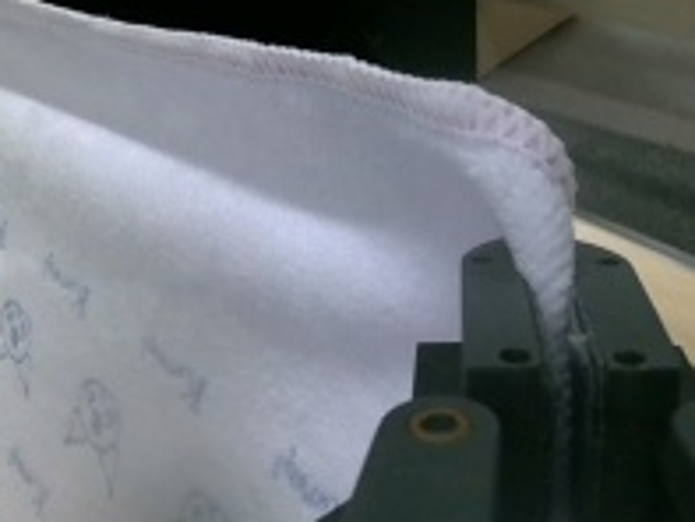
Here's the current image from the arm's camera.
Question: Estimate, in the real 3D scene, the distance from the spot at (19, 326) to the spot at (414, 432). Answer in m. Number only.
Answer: 0.203

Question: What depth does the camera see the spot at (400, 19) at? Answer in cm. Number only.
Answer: 142.3

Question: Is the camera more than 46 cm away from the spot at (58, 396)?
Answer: no

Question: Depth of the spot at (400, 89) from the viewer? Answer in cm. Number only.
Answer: 14.3

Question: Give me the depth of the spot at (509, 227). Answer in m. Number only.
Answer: 0.111

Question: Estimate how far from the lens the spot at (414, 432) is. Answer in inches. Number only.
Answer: 2.7

